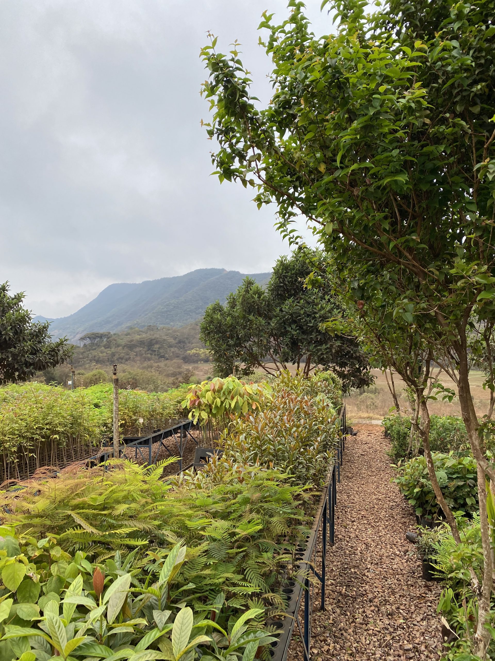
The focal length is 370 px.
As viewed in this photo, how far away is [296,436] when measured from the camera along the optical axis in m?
2.87

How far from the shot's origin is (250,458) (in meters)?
2.65

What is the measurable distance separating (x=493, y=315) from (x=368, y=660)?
7.64 feet

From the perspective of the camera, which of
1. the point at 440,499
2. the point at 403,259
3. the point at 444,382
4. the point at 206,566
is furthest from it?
the point at 444,382

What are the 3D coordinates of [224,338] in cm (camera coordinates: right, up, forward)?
(-57, -20, 940)

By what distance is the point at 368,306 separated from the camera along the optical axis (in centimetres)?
238

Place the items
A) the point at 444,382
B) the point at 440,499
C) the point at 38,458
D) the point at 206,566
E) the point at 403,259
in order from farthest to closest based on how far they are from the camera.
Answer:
the point at 444,382 > the point at 38,458 > the point at 440,499 > the point at 403,259 > the point at 206,566

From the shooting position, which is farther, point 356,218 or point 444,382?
point 444,382

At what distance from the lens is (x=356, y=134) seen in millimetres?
1417

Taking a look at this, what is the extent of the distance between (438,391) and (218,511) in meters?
1.34

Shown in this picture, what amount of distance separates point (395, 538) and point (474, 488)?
1.05 m

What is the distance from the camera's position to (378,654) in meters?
2.44

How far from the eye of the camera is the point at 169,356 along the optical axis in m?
29.3

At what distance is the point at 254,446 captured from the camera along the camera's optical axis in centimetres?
277

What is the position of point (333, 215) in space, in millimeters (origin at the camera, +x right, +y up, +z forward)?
(387, 518, 1687)

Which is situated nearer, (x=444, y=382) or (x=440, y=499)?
(x=440, y=499)

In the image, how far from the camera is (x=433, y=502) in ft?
12.9

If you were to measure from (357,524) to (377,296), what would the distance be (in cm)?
346

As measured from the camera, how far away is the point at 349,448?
27.9 feet

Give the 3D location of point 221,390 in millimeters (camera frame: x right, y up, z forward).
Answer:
(-303, -700, 4371)

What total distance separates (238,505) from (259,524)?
317 millimetres

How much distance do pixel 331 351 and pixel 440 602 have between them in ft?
21.6

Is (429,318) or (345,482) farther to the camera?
(345,482)
